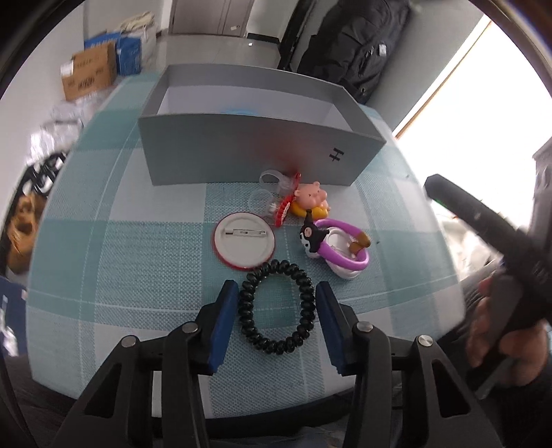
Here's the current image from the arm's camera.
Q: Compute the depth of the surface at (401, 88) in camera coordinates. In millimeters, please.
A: The camera is 345 millimeters from the surface at (401, 88).
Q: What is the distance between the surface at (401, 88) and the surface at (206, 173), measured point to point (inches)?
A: Approximately 19.6 inches.
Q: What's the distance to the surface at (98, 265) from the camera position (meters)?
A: That's 0.103 meters.
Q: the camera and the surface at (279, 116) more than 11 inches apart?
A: no
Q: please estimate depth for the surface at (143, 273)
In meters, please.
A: That's 0.113 meters.
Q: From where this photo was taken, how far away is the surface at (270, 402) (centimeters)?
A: It's 10.0 centimeters away.
